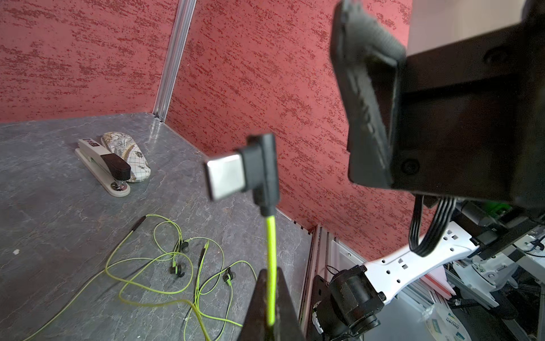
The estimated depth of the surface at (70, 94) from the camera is forty-seven centimetres.
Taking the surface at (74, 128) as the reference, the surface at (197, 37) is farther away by seventeen centimetres.
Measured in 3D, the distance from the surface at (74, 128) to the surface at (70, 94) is eight centimetres.
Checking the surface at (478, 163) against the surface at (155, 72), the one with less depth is the surface at (478, 163).
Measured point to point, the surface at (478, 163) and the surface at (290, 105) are fifty-six centimetres apart.
